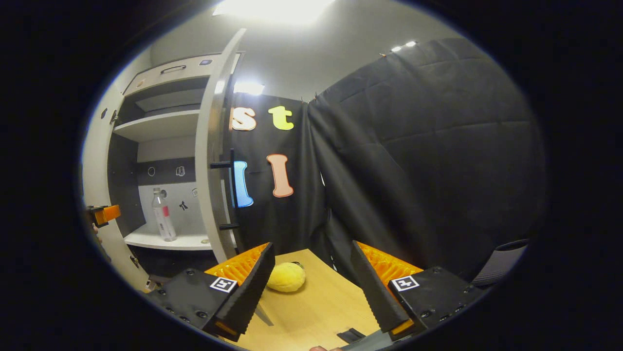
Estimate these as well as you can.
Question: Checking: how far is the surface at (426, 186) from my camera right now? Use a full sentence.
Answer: The z-distance from the camera to the surface at (426, 186) is 0.553 m.

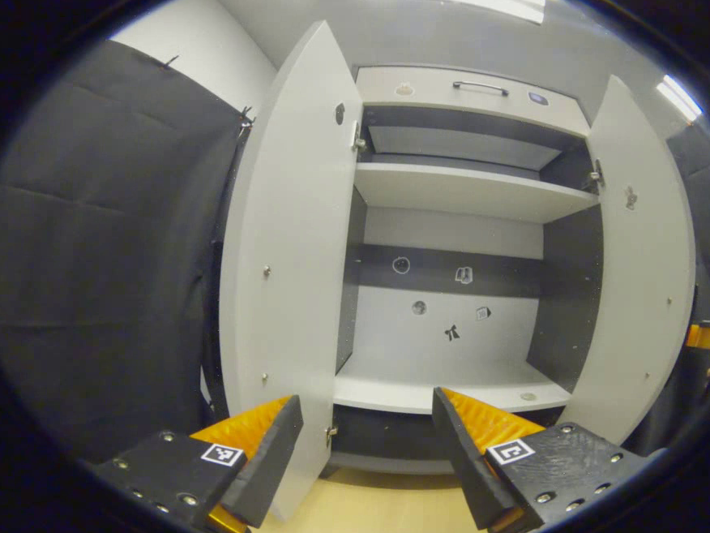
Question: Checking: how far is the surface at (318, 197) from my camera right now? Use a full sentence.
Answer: The z-distance from the camera to the surface at (318, 197) is 0.297 m.

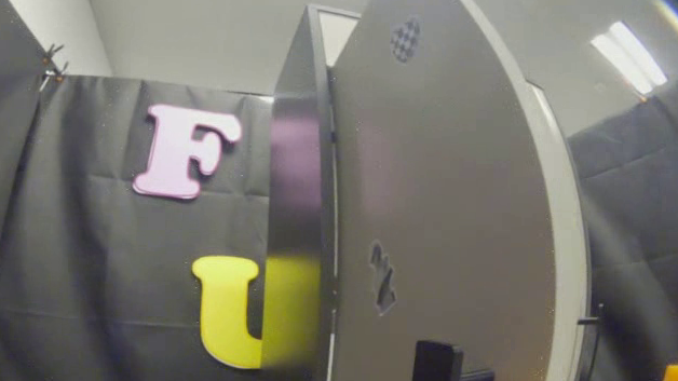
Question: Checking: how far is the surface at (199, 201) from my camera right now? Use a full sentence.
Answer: The z-distance from the camera to the surface at (199, 201) is 0.899 m.

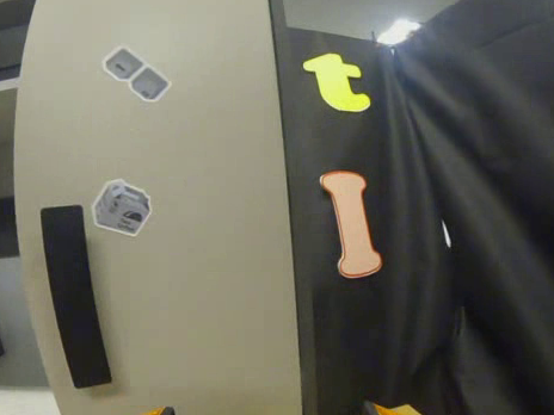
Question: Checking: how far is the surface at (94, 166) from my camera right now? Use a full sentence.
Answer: The z-distance from the camera to the surface at (94, 166) is 0.291 m.

